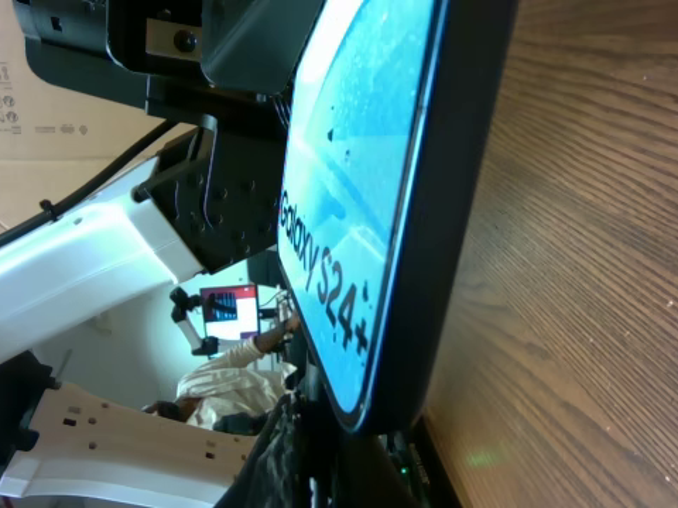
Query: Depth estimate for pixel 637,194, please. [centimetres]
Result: Looking through the camera, pixel 637,194 is about 19.3 centimetres away.
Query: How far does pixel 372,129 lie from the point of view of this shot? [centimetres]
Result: In camera coordinates, pixel 372,129 has a depth of 5.6 centimetres.
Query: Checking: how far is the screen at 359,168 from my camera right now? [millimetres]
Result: Looking through the camera, the screen at 359,168 is about 60 millimetres away.
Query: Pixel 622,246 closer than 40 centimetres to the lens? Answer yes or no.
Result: Yes.
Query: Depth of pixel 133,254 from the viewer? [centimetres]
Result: Pixel 133,254 is at a depth of 23.1 centimetres.
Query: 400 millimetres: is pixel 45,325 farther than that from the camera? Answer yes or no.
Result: No.
